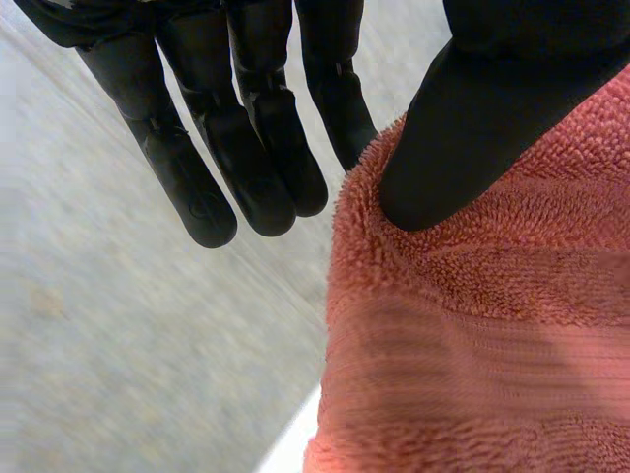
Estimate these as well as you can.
**Question:** What's the camera's distance to pixel [150, 335] (millimetres)? Leave out the unit.
**Answer:** 587

**Question:** how far away is pixel [68, 450] from the camera in this shot
Answer in millimetres. Leave out the unit.
**Answer:** 530

**Question:** Along the viewing direction, how far away is pixel [356, 60] (millimetres)? Leave out the unit.
**Answer:** 794

**Question:** Pixel [239, 311] — depth (millimetres)? Leave out the unit.
**Answer:** 638

**Question:** How far back from the lens is pixel [133, 241] (millimetres)? Leave out the unit.
**Answer:** 598

**Question:** What distance separates pixel [61, 290] from the camera (millimetres)? Leave out the unit.
**Answer:** 555

